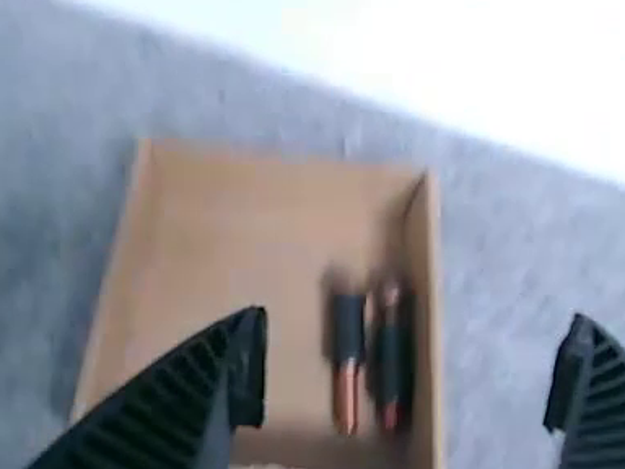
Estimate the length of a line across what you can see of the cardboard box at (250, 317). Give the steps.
Physical size: about 14.9 cm
Edges: (99, 300), (440, 340)
Size in pixels = sqrt((440 - 99)^2 + (340 - 300)^2) = 343 px
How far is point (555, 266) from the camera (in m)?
0.406
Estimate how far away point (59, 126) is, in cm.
42.5
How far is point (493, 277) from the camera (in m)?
0.399
